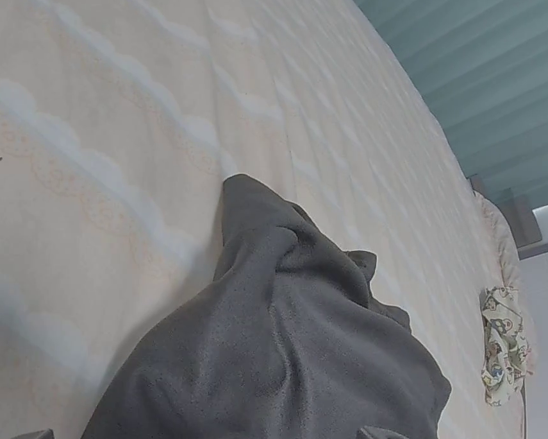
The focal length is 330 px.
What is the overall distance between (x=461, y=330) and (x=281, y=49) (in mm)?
551

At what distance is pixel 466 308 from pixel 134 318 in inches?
27.91

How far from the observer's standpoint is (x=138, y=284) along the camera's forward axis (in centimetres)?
13.9

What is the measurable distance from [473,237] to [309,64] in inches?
33.84

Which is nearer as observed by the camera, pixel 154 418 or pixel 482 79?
pixel 154 418

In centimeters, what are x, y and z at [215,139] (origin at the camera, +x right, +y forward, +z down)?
(-3.7, 21.7, -5.3)

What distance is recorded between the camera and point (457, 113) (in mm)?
1628

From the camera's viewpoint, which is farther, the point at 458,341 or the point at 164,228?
the point at 458,341

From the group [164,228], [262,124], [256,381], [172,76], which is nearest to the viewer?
[256,381]

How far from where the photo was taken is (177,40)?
23.2 centimetres

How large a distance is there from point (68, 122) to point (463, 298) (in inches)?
28.83

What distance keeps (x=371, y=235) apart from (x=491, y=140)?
174.6 centimetres

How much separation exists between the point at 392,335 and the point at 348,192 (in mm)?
171

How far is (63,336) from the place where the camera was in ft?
0.34

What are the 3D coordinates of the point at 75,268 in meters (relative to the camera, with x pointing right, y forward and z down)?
(-0.081, 0.119, 0.018)

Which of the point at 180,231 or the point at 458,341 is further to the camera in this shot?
the point at 458,341

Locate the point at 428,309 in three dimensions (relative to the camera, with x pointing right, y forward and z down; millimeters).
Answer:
(217, 441, 116)

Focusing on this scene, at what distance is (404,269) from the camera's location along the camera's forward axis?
40.9cm

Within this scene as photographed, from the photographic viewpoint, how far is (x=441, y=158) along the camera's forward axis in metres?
1.02

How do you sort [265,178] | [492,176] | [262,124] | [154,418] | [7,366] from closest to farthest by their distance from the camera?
[7,366] < [154,418] < [265,178] < [262,124] < [492,176]

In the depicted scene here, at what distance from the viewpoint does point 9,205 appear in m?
0.11

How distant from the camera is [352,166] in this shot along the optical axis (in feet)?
1.27

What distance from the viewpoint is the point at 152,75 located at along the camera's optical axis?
0.20m
